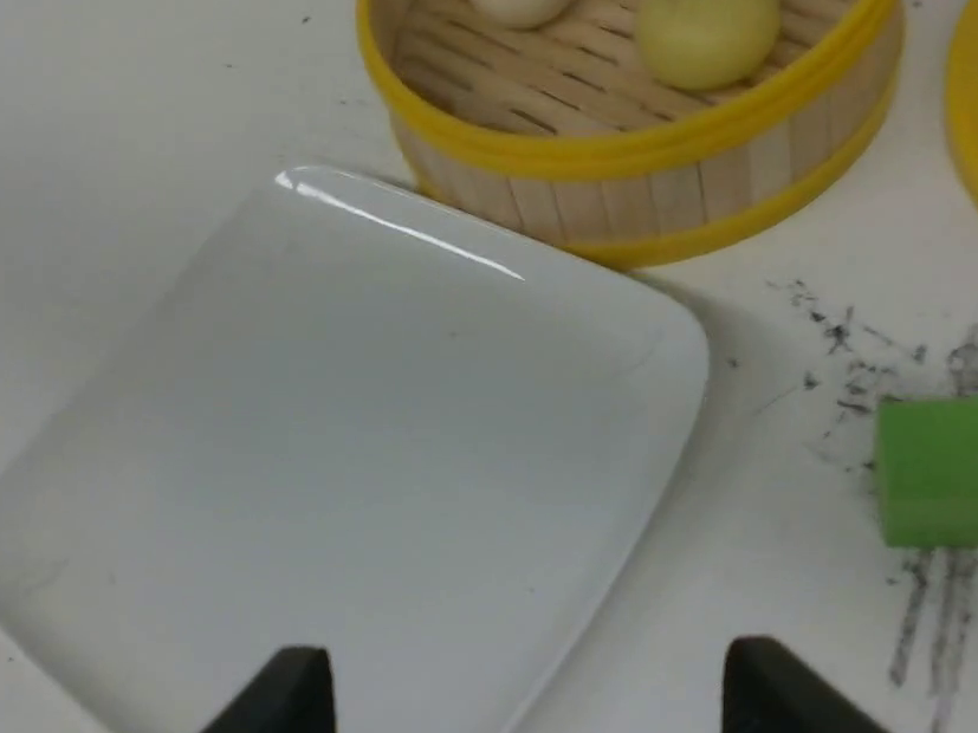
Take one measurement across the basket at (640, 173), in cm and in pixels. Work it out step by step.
Physical span ~ 19.3 cm
Edge pixels: (394, 133), (874, 133)
Span in the image = 874 - 394 = 480 px
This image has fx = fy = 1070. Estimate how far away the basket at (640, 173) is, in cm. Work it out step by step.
Depth = focal length * physical span / span in the image = 1070 * 19.3 / 480 = 43.0 cm
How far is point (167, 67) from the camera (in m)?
0.591
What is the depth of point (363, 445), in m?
0.420
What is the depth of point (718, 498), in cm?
37.5
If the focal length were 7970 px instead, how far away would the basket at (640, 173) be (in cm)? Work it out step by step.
Depth = focal length * physical span / span in the image = 7970 * 19.3 / 480 = 320.5 cm
